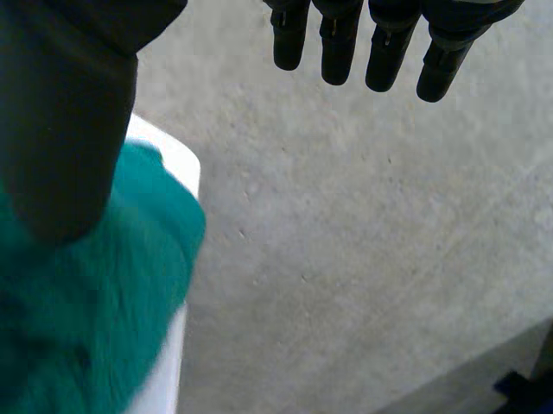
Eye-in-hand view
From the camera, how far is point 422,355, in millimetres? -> Roughly 874 mm.
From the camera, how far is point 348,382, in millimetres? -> Roughly 882 mm.
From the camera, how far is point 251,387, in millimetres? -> Roughly 837 mm.
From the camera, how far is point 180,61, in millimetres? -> Roughly 473 mm.
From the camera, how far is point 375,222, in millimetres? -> Roughly 651 mm.
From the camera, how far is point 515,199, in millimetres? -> Roughly 674 mm.
